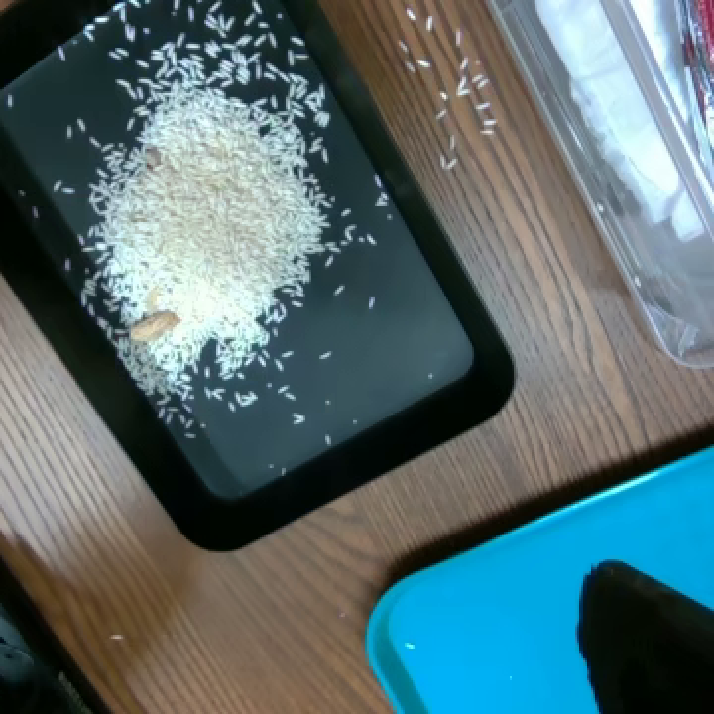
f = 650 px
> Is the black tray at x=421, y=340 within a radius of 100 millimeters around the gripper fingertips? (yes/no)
no
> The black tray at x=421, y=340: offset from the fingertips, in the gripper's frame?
76 millimeters right / 68 millimeters down / 240 millimeters forward
